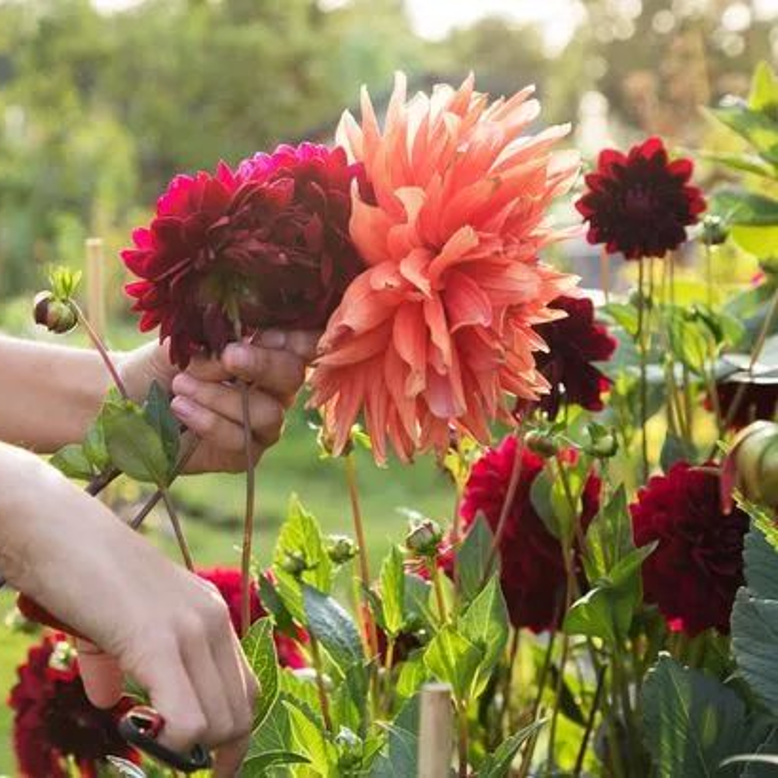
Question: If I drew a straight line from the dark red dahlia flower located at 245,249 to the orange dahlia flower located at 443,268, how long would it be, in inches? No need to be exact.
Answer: 5 in.

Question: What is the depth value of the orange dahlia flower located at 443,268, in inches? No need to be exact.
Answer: 57 in.

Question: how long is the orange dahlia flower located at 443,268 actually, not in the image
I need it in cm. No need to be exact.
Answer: 22 cm.

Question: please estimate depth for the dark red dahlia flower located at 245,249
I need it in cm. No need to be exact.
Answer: 144 cm.

